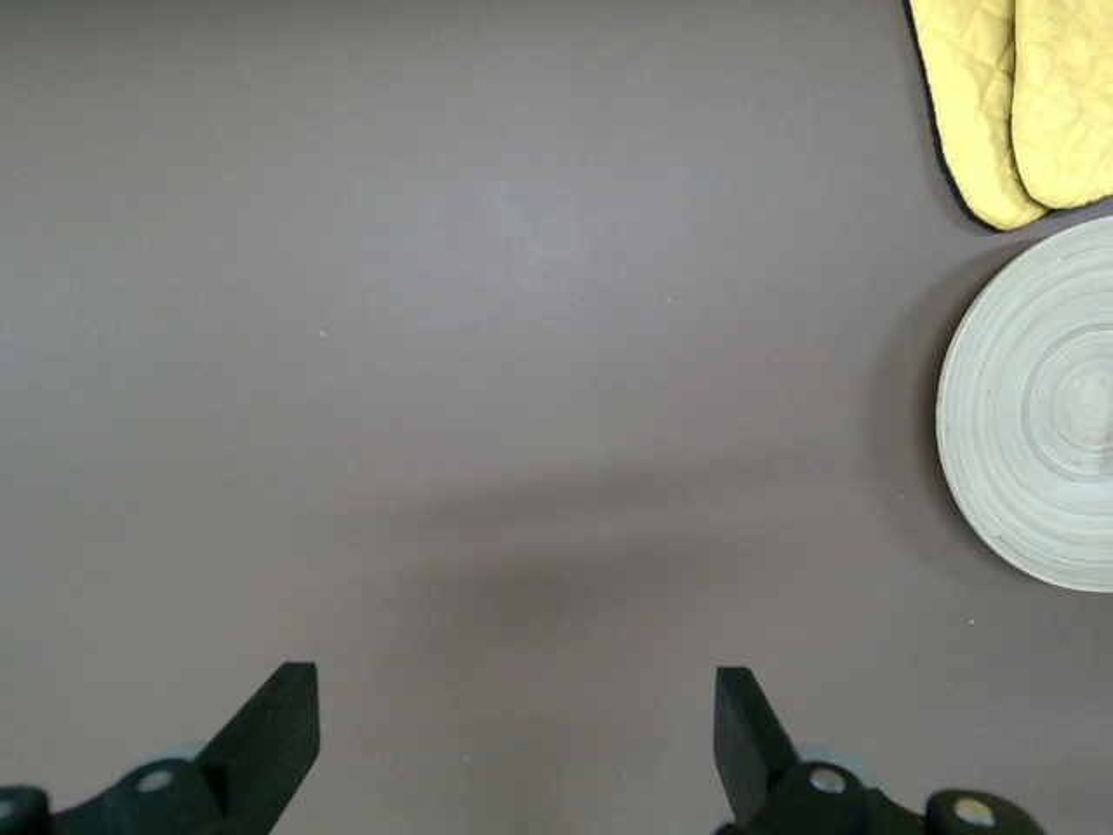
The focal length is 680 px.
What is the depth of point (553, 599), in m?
0.57
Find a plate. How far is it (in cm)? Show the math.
Pixel: (1026, 387)
Endpoints: (1024, 254), (1024, 569)
Size in pixels = 569 - 254 = 315 px
Physical size ~ 25.7 cm
Depth = focal length * physical size / size in pixels = 680 * 25.7 / 315 = 55.5 cm
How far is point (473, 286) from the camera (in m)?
0.54
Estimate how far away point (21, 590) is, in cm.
56.9
